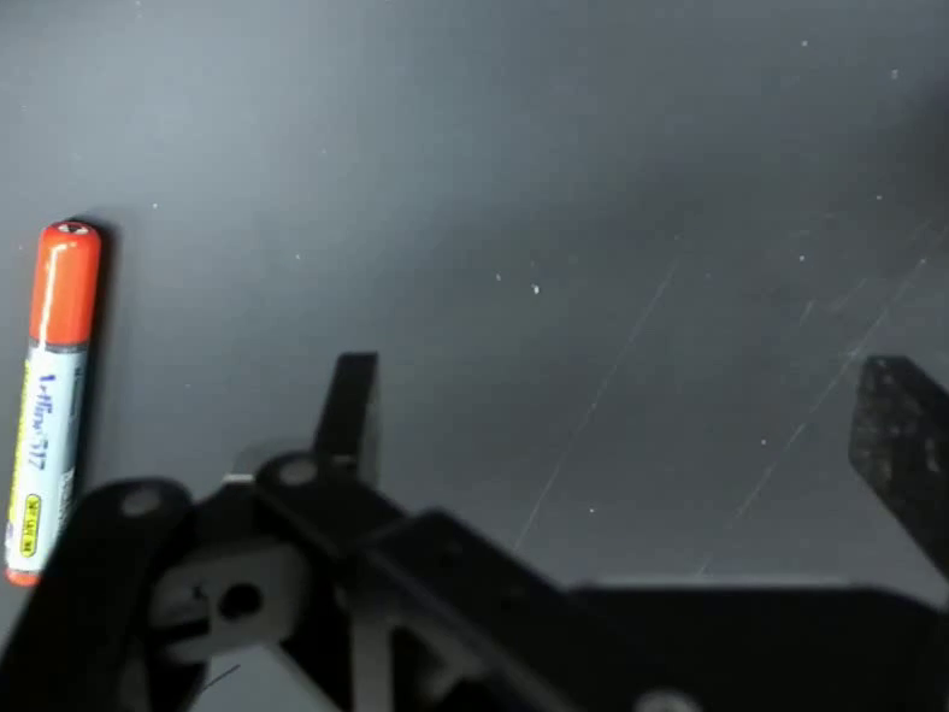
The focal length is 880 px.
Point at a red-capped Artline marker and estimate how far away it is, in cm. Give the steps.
Position in the image: (58, 364)
Edges: (22, 401), (80, 408)
Span in pixels = √((80 − 22)² + (408 − 401)²) = 58 px
Physical span ≈ 1.8 cm
Distance from the camera = focal length × physical span ÷ span in pixels = 880 × 1.8 ÷ 58 = 27.3 cm
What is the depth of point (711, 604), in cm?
9.3
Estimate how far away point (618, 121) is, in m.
0.27
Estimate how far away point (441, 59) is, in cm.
27.0
